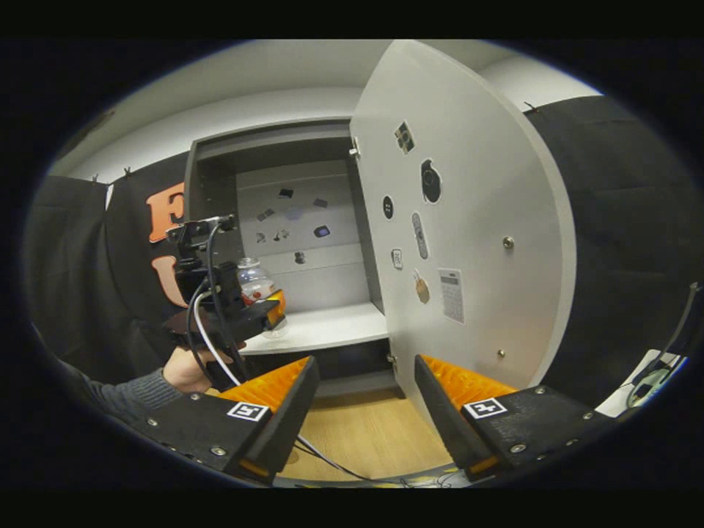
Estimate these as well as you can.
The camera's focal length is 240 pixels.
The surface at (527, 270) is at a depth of 0.120 m.
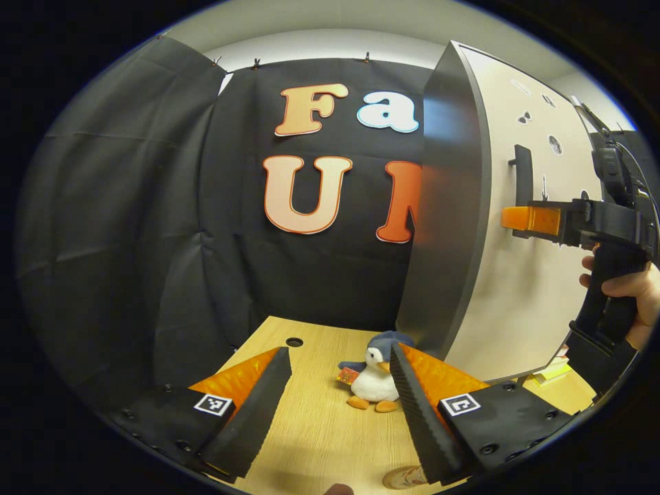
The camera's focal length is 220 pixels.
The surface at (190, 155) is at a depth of 0.721 m.
